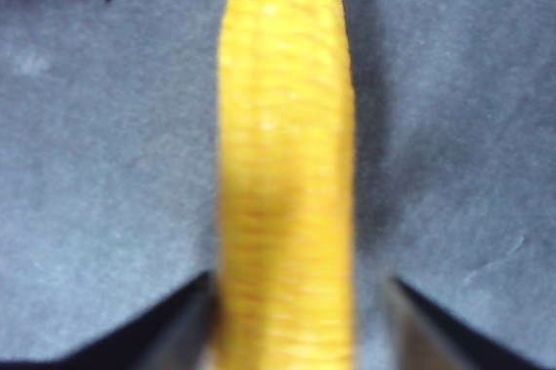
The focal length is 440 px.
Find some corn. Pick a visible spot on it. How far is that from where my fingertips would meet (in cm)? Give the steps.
Where the fingertips would meet: pixel (304, 281), depth ≈ 13.4 cm
Corn: pixel (285, 197), depth ≈ 10.8 cm
Ahead = object depth − fingertip depth = 10.8 − 13.4 = -2.6 cm
Right of the fingertips ≈ -0.5 cm
Down from the fingertips ≈ -2.5 cm
Straight-line distance = √(ahead² + right² + down²) = √((-2.6)² + (-0.5)² + (-2.5)²) = 3.6 cm
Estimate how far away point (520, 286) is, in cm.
14.4
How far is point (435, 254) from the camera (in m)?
0.14
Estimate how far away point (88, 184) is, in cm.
15.3
